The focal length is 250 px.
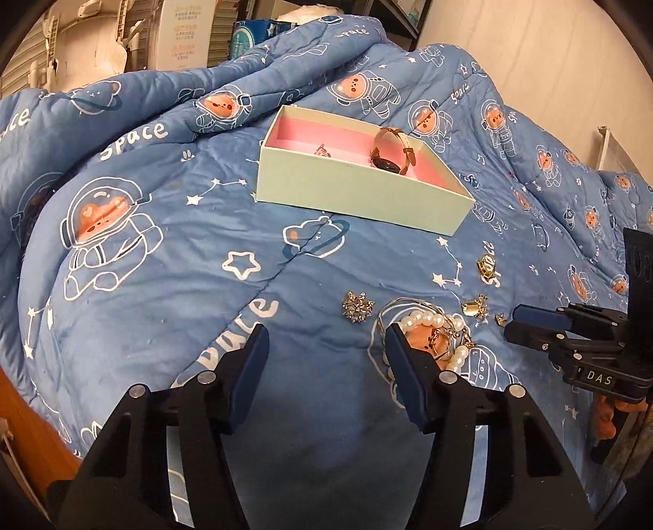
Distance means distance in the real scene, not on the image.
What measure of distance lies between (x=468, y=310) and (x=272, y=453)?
170 millimetres

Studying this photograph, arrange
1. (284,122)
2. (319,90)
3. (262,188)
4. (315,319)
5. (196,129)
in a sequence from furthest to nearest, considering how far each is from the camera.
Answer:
(319,90) > (284,122) > (196,129) > (262,188) > (315,319)

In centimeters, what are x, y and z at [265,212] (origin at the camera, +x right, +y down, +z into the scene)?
(-4.6, -3.9, 18.8)

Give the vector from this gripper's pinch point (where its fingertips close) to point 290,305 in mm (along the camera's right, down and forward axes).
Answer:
(-19, -11, 8)

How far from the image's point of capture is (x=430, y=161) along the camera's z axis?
285 millimetres

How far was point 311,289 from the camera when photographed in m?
0.151

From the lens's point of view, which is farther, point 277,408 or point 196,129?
point 196,129

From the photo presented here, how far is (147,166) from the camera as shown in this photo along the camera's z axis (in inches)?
6.57

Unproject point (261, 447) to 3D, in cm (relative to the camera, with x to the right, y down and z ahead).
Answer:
(-2.7, 7.7, 8.2)

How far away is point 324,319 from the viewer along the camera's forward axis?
0.454 ft

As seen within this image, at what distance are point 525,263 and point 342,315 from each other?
0.280 m

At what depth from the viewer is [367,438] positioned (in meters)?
0.096

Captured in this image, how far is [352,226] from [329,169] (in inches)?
1.99

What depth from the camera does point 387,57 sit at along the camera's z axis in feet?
1.117

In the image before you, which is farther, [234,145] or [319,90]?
[319,90]

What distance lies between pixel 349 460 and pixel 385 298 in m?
0.103

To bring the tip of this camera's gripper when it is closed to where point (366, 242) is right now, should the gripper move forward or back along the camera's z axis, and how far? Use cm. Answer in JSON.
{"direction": "forward", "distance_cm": 6.5}

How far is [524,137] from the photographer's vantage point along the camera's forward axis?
1.320ft

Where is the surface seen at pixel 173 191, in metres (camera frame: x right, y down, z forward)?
(-0.121, -0.058, 0.167)

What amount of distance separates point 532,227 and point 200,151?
0.511 metres

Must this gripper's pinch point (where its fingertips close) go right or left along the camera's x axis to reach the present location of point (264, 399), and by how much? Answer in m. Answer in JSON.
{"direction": "left", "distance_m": 0.027}

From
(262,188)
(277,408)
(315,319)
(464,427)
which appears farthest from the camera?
(262,188)

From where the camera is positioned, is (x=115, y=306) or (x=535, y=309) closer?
(x=115, y=306)

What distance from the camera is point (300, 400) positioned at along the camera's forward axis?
10.3 cm

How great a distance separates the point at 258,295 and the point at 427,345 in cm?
10.7

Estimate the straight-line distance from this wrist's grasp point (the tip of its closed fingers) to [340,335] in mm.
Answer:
10

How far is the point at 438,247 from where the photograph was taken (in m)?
0.220
